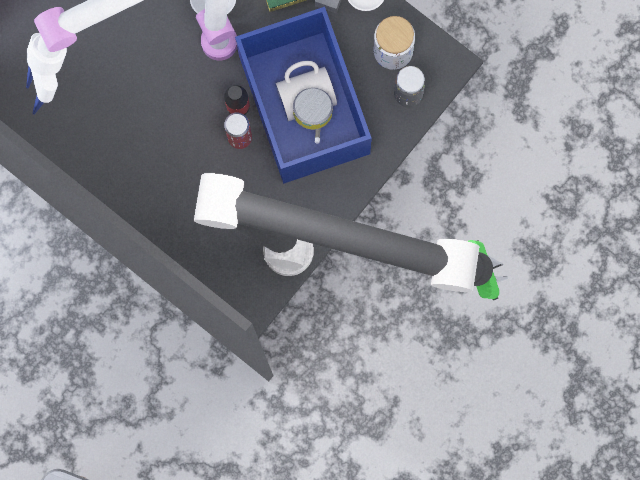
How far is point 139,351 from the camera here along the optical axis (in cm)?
500.4

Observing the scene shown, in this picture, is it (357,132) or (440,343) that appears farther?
(440,343)

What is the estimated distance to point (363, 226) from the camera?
12.223 feet

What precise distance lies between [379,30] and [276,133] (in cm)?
32.6

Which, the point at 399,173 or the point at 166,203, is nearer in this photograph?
the point at 166,203

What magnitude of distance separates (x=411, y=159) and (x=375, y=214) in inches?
6.85

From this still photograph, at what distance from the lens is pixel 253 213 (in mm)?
3664

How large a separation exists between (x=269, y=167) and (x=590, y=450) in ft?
4.232

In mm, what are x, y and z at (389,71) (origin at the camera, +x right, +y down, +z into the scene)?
(152, -369, 4247)

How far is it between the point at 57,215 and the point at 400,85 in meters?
1.312

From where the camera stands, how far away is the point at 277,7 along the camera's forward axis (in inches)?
167.45

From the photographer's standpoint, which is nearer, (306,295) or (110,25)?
(110,25)

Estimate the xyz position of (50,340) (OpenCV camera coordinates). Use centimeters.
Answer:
(-69.6, 26.0, 501.1)

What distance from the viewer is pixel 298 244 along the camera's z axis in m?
4.020

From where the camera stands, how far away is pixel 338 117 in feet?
13.876

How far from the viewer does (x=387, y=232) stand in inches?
147.18

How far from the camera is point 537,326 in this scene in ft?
16.412
